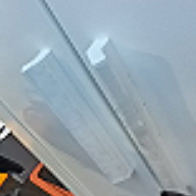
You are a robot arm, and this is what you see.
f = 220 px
For this image, is the surface at (74, 18) less than 69 millimeters away from the camera?
Answer: No.
For this image, is the surface at (127, 157) less than 160 millimeters away from the camera?
Answer: No.
For this image, is the handles seen at (76, 111) less than 320 millimeters away from the camera?
Answer: Yes.
